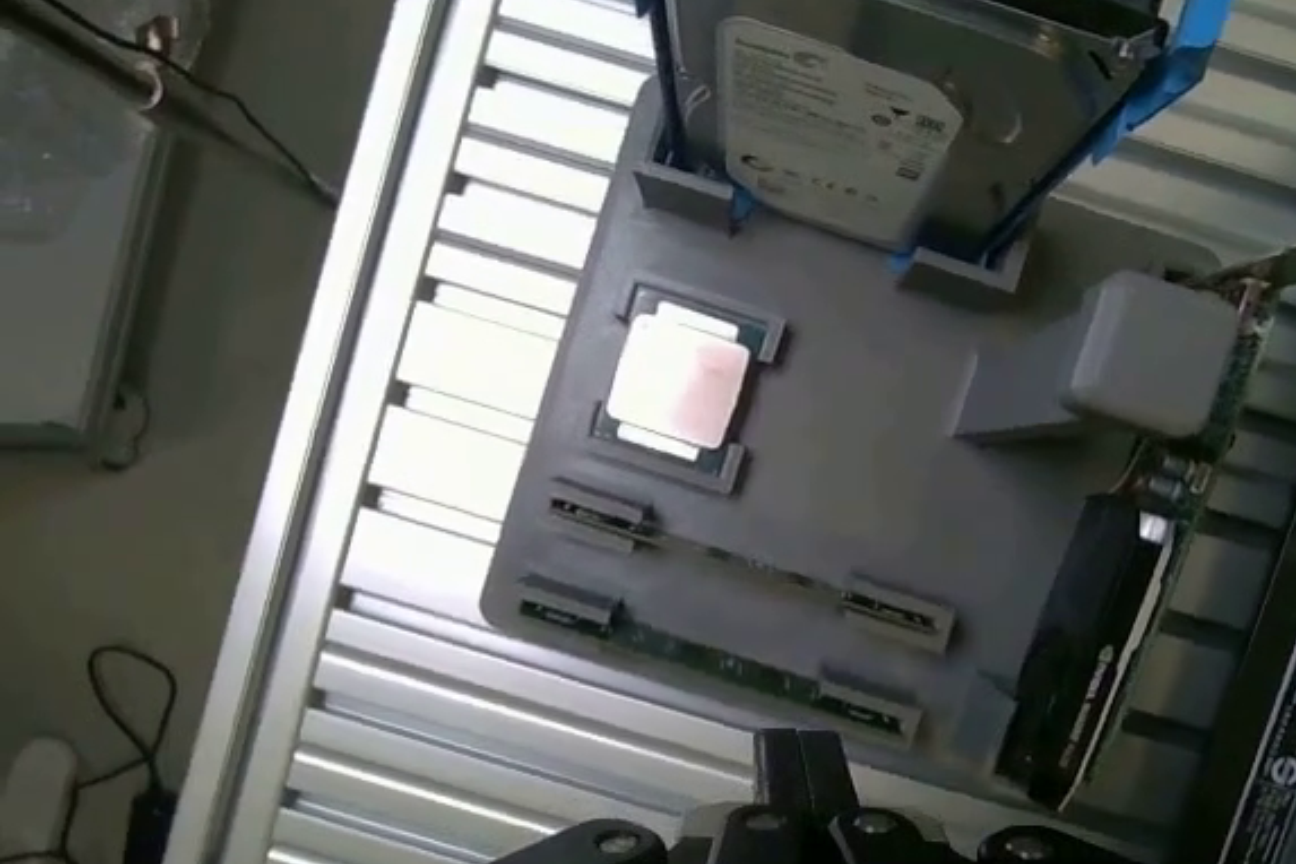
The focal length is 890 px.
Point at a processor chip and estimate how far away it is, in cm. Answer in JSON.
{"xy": [681, 374], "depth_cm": 30.5}
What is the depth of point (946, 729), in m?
0.32
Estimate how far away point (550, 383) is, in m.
0.32
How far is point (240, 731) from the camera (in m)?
0.34
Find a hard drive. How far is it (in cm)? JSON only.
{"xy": [892, 98], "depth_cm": 20.5}
